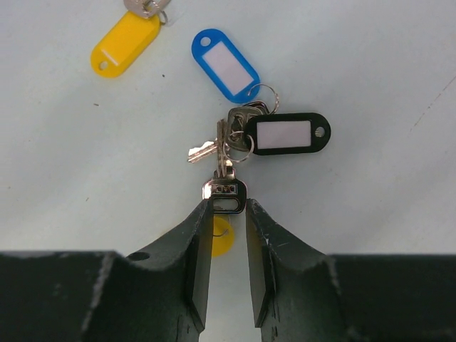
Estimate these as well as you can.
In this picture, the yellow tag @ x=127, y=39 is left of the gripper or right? The answer is left.
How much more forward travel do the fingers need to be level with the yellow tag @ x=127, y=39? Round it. Roughly 8 centimeters ahead of the tips.
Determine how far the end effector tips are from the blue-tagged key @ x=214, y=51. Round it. 9 centimeters away.
